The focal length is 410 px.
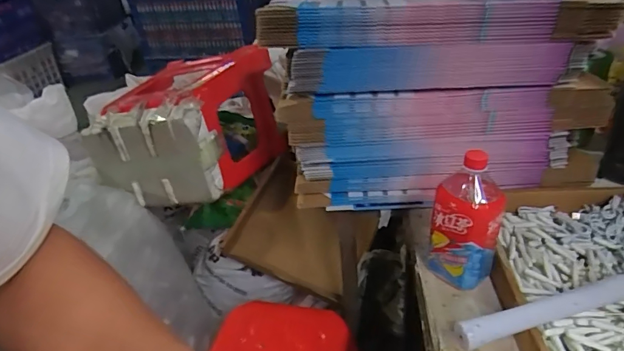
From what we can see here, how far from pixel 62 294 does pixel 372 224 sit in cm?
85.8

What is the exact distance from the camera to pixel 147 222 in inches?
40.10

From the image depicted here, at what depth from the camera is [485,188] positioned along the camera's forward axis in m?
0.599

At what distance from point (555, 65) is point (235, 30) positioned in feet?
7.884

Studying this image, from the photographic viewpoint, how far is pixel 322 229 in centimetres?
125.0

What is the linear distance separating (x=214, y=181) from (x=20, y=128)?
2.476 ft

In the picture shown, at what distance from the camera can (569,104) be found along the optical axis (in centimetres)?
70.8

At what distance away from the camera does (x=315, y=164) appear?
2.578 ft

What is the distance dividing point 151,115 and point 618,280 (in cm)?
97.0

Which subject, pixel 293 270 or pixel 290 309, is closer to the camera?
pixel 290 309

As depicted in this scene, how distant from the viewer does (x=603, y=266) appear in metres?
0.612

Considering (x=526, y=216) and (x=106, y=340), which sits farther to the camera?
(x=526, y=216)

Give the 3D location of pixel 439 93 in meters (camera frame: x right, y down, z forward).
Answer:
(0.226, -0.144, 0.714)

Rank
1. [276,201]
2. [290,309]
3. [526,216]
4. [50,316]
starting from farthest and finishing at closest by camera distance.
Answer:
[276,201]
[290,309]
[526,216]
[50,316]

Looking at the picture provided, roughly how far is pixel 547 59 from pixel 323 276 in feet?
2.547

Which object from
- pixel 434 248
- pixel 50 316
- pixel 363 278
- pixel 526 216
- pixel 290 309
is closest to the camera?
pixel 50 316

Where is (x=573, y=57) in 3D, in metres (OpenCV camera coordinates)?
(0.437, -0.197, 0.661)

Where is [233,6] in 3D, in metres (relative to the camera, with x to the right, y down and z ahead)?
(-0.505, -1.089, 2.684)

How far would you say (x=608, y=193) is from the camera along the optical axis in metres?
0.708

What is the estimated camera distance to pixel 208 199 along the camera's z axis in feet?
3.445

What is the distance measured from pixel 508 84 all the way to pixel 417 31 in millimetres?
190

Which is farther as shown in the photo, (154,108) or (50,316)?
(154,108)

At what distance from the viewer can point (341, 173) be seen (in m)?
0.797
